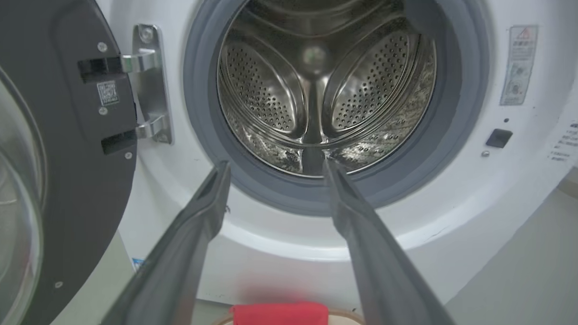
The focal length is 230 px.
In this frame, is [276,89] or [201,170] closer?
[201,170]

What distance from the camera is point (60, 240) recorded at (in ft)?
0.72

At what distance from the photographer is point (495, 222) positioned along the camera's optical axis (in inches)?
12.69

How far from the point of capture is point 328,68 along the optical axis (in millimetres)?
609

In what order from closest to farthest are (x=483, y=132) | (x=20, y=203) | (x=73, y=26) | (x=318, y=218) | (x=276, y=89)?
(x=20, y=203) → (x=73, y=26) → (x=483, y=132) → (x=318, y=218) → (x=276, y=89)

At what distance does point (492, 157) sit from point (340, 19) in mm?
433

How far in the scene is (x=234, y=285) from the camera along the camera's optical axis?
459 millimetres

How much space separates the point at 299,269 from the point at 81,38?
412 mm

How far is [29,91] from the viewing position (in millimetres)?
162

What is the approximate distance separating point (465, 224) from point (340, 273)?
8.04 inches

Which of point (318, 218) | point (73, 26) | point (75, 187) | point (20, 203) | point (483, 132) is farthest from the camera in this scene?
point (318, 218)

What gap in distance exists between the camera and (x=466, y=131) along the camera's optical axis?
0.27 m

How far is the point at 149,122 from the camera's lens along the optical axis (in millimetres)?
270

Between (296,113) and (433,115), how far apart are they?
418 mm

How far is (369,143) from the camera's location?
64.7 centimetres

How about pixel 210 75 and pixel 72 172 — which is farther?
pixel 210 75

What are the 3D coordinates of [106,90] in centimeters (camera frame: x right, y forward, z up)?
(-17.2, 20.9, 6.7)

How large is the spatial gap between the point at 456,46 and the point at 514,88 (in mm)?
82

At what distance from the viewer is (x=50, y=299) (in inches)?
9.08

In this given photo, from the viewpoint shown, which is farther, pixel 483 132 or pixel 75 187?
pixel 483 132

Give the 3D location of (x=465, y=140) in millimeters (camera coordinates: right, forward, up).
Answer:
(212, 281, 27)

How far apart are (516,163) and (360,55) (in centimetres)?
42.3

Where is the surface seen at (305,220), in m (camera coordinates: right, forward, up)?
(0.026, 0.375, -0.091)
